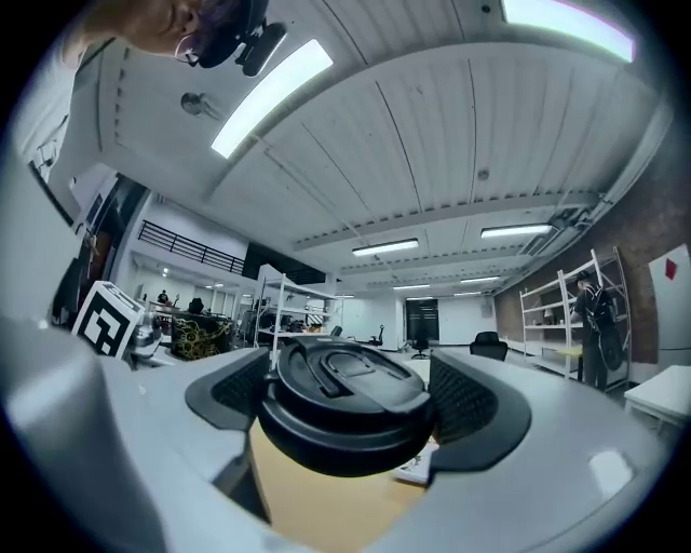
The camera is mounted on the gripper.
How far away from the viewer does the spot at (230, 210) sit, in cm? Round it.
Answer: 221 centimetres
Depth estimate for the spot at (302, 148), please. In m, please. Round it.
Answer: 1.34 metres
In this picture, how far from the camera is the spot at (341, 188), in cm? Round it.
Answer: 187 centimetres
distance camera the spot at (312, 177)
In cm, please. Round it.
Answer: 172 centimetres
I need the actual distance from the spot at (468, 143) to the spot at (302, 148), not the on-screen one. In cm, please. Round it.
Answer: 160 centimetres
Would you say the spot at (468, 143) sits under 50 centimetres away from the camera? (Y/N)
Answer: N
